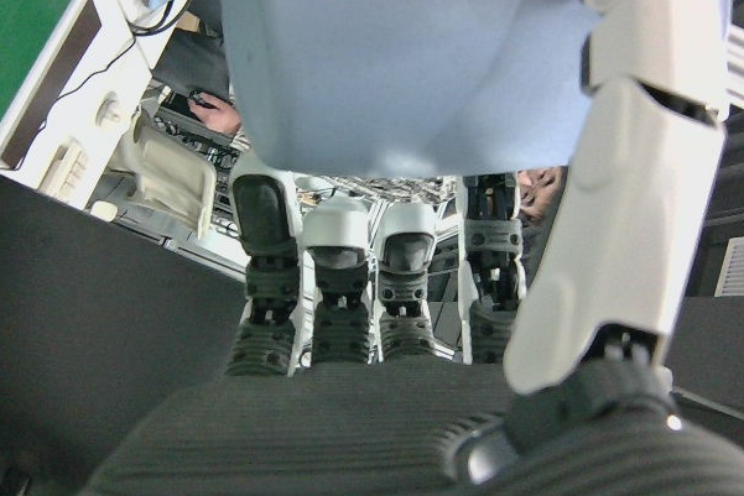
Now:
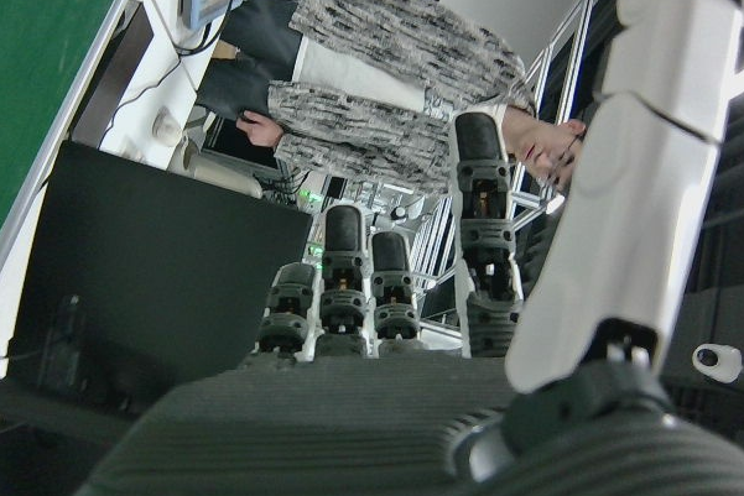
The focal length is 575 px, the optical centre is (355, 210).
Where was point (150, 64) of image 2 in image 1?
[97, 52]
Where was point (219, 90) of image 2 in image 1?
[177, 67]
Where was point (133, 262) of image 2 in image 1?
[46, 321]
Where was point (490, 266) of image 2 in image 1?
moved
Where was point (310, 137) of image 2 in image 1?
hidden
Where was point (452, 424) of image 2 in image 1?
on the gripper
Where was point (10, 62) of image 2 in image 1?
out of view
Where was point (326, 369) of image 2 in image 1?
on the gripper
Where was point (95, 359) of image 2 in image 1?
out of view
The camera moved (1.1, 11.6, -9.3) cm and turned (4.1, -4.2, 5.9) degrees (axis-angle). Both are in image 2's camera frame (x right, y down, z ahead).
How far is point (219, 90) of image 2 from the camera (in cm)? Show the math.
Same point in image 1: (177, 67)
Lens distortion: small
Corrected for the turn = (177, 67) rotated by (-4.1, 4.2, -5.9) degrees = (213, 129)
Disparity in y = 129 - 90 = 39 px
Pixels from centre = 129 - 210 = -81 px
Depth = (focal length × move down - pixels from centre × move ahead) / disparity = (575 × 11.6 - (-81) × (-9.3)) / 39 = (6670 - 753.3) / 39 = 5916.7 / 39 = 151.7 cm
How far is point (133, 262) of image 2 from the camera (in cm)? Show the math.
Same point in image 1: (46, 321)
Lens distortion: small
Corrected for the turn = (46, 321) rotated by (-4.1, 4.2, -5.9) degrees = (108, 388)
Disparity in y = 388 - 262 = 126 px
Pixels from centre = 388 - 210 = 178 px
Depth = (focal length × move down - pixels from centre × move ahead) / disparity = (575 × 11.6 - 178 × (-9.3)) / 126 = (6670 - (-1655.4)) / 126 = 8325.4 / 126 = 66.1 cm
